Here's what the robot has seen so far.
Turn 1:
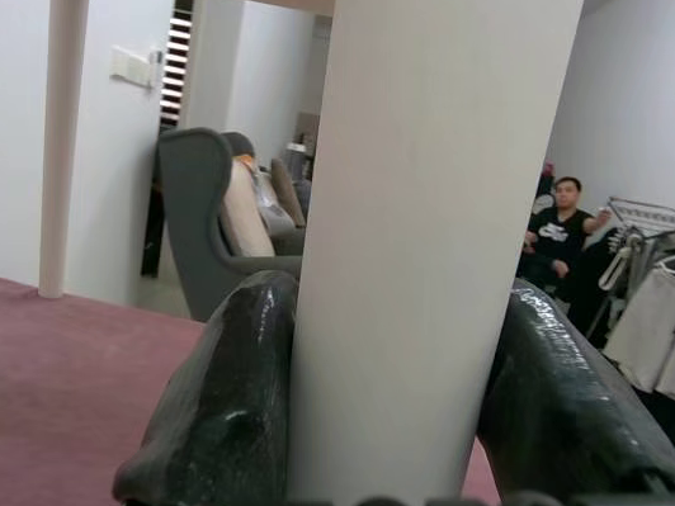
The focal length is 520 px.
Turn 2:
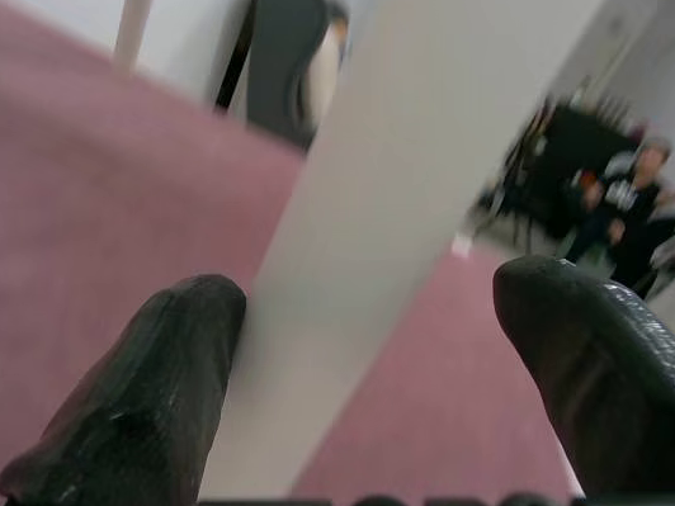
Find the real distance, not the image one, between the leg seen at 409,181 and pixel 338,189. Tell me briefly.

0.012 m

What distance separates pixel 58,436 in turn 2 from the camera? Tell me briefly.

Looks like 0.060 m.

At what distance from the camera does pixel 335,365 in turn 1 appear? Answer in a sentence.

It's 0.073 m away.

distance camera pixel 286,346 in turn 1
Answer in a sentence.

The depth is 0.078 m.

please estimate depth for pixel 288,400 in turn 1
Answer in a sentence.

Pixel 288,400 in turn 1 sits about 0.078 m away.

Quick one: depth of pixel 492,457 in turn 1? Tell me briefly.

Looks like 0.076 m.

